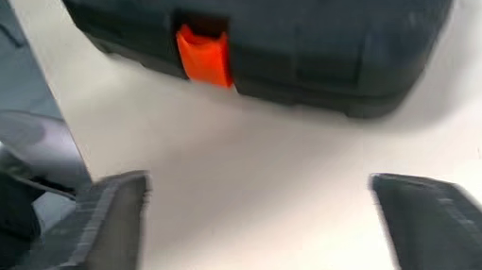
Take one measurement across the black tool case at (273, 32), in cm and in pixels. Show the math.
Real size: about 22.2 cm
Edge pixels: (84, 32), (438, 32)
Apparent size = 438 - 84 = 354 px
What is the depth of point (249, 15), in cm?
20.1
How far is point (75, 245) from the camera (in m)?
0.066
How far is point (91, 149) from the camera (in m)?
0.256
